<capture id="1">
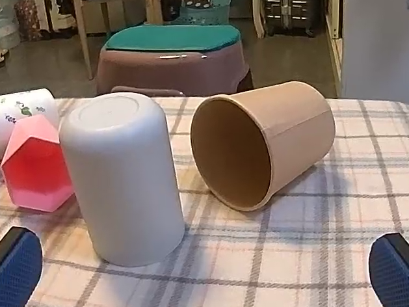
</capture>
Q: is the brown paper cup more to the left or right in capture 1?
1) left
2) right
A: 2) right
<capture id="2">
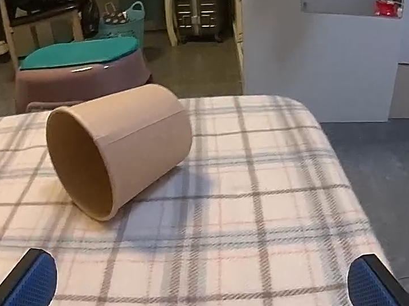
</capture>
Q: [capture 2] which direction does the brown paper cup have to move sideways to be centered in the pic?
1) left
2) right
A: 2) right
